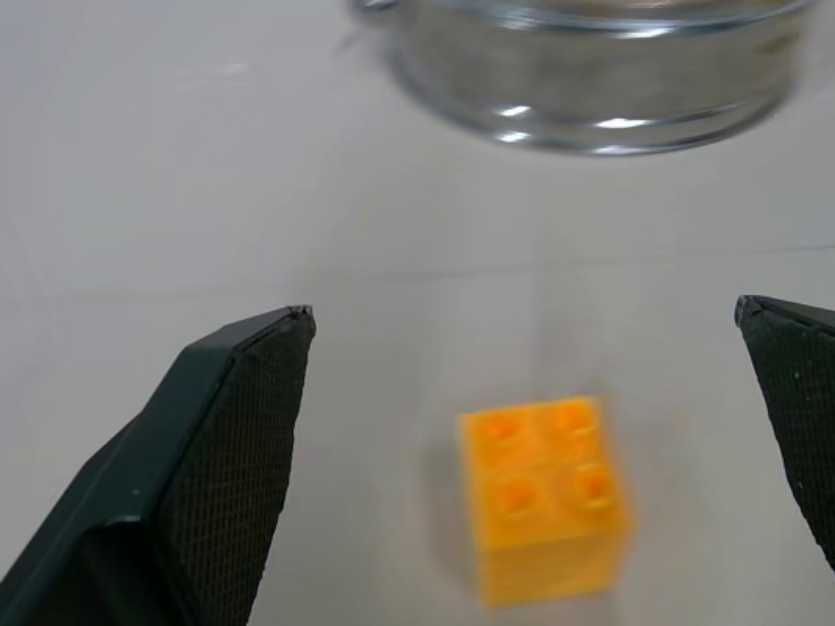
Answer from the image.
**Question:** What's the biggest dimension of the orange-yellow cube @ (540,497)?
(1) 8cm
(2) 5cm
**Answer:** (2)

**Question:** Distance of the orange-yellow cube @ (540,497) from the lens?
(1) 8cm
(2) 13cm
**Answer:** (2)

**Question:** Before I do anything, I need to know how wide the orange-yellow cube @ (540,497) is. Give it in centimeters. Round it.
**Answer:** 3cm

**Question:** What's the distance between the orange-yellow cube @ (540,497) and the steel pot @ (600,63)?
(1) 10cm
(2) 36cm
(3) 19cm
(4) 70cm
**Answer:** (3)

